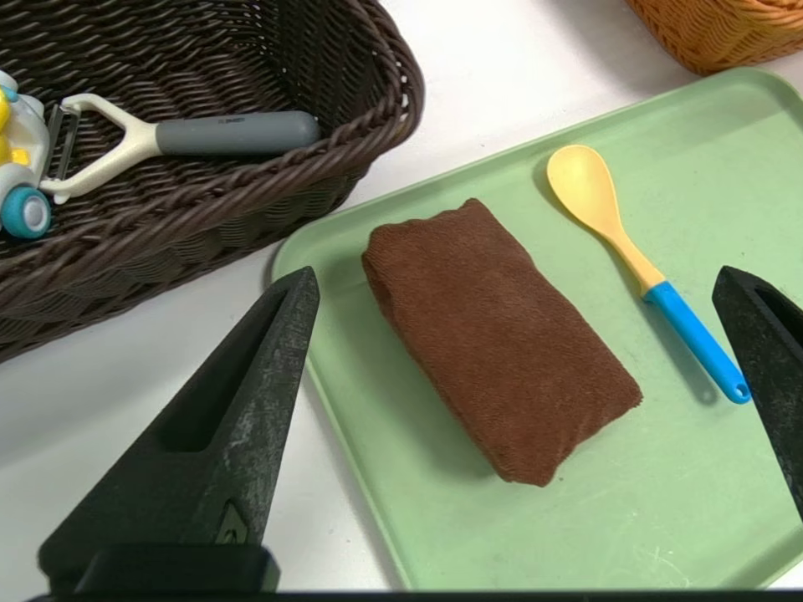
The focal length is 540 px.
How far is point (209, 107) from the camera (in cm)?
32.4
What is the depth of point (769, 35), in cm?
34.9
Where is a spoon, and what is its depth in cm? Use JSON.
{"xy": [578, 174], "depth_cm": 34.3}
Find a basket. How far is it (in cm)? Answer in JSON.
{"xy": [176, 57], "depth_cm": 32.8}
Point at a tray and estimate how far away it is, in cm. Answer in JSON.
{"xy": [663, 512], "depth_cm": 27.2}
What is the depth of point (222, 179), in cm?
20.4
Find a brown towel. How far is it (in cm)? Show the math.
Location: (534, 383)
Opposite edges: (399, 223), (579, 443)
Apparent size = sqrt((579 - 399)^2 + (443 - 223)^2) = 284 px
Physical size ≈ 12.8 cm
Depth = focal length * physical size / apparent size = 540 * 12.8 / 284 = 24.3 cm
